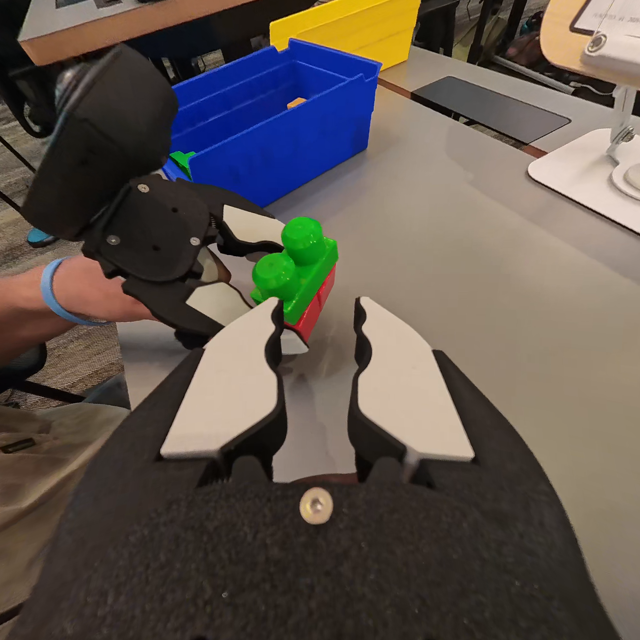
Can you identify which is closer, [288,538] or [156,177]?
[288,538]

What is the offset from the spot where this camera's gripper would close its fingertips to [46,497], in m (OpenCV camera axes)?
(-0.233, 0.161, 0.086)

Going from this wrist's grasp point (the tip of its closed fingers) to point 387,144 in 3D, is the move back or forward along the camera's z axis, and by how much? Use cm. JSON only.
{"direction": "forward", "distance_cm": 29.1}

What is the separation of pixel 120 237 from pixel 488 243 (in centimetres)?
34.4

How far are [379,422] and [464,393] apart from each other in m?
0.028

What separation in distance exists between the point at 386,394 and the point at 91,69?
14.0 centimetres

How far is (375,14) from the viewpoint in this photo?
1.614ft

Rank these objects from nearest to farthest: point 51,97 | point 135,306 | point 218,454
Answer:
point 218,454 → point 135,306 → point 51,97

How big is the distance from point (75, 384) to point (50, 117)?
4.745 feet

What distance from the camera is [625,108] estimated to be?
29.6 cm

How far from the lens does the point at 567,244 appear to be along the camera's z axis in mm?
292

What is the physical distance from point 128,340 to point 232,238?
197mm

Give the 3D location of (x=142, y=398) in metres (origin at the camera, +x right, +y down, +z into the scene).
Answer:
(-0.172, 0.076, 0.259)

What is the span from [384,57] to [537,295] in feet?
1.998

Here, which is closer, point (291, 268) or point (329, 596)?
point (329, 596)

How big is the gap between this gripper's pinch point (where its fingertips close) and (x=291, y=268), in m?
0.031

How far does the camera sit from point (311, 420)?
0.231 meters

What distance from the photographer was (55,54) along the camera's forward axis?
46.2cm

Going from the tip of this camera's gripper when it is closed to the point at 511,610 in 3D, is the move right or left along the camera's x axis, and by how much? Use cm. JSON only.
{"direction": "right", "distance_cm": 2.8}

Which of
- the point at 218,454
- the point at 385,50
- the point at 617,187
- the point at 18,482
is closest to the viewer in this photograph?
the point at 218,454

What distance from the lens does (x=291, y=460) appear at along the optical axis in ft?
0.711

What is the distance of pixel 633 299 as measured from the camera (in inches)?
9.88

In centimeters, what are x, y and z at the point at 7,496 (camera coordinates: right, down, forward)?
(-24.6, 13.9, 21.2)

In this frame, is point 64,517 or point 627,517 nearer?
point 64,517

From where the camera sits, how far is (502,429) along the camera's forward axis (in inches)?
2.65

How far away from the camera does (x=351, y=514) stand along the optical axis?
4.8 cm

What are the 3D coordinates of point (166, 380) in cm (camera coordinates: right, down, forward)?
(-4.6, 1.8, 8.0)
